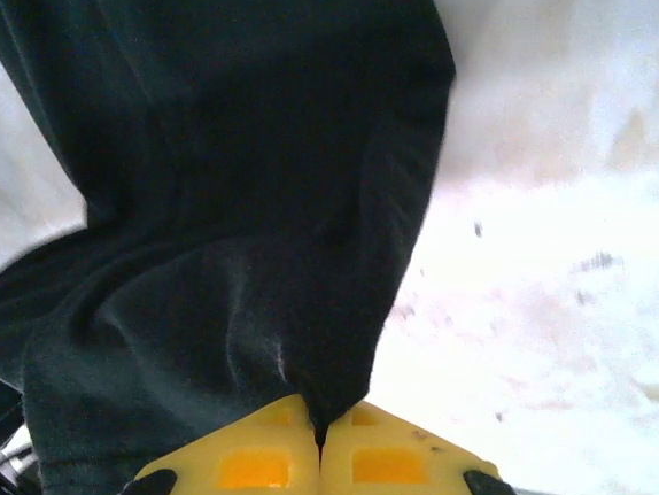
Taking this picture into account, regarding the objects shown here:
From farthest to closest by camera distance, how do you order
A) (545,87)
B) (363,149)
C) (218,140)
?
(218,140) → (363,149) → (545,87)

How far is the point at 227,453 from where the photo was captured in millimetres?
69

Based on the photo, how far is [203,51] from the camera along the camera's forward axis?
7.26 inches

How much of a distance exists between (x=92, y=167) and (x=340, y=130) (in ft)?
0.48

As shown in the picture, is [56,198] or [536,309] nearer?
[536,309]

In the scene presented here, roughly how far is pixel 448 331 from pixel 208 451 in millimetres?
152

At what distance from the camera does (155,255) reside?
213 millimetres

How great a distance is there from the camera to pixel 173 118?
0.686 feet

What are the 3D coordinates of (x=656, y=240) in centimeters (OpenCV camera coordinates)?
(10.7, -0.2, 14.9)

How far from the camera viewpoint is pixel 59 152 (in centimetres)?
24.0

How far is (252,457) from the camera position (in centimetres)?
7.0

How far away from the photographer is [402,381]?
0.748ft

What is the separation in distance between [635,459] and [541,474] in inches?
1.67

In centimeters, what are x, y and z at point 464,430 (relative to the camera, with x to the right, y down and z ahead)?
(6.7, 9.1, 22.4)

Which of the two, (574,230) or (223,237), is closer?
(574,230)

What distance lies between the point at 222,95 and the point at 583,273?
15.9 centimetres

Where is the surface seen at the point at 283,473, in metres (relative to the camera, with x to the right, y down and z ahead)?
(-0.007, 0.033, 0.066)

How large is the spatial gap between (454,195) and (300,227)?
0.06 meters

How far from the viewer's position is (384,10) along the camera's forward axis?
5.89 inches

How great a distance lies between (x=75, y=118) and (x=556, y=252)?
0.23 metres

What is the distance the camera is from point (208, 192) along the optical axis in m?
0.22

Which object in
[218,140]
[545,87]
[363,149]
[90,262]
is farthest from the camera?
[90,262]
